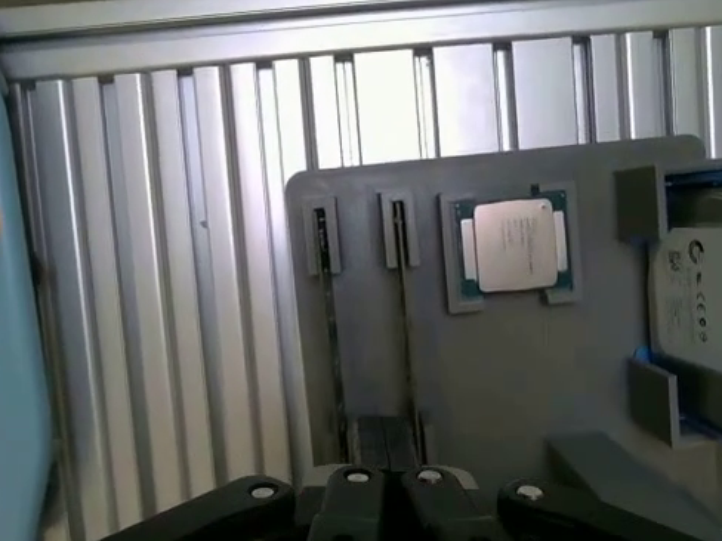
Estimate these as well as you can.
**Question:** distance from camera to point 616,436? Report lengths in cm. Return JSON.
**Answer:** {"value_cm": 30.0}

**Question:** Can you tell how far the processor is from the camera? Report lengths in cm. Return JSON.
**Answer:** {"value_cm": 27.7}

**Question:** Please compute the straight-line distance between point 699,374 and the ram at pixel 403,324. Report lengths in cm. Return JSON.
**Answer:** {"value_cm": 13.1}

